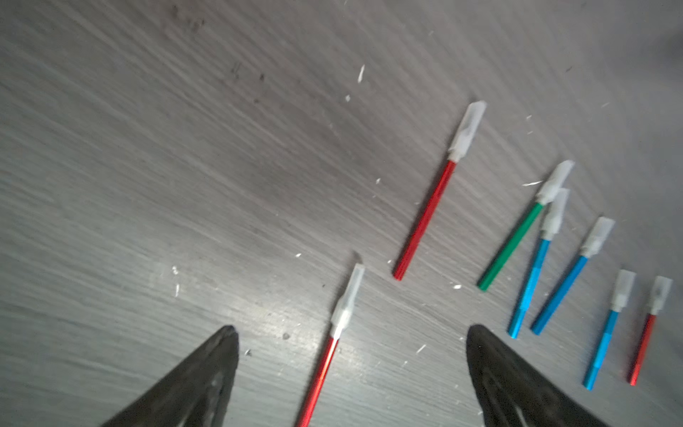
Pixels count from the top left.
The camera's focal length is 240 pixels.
distance gripper fingertips→the protective caps at pixel (467, 128)?
A: 32 centimetres B: 120 centimetres C: 17 centimetres D: 62 centimetres
C
